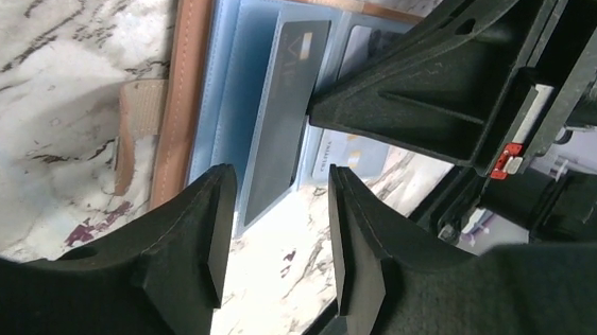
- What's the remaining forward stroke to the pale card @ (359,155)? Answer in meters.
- I'd say 0.059 m.
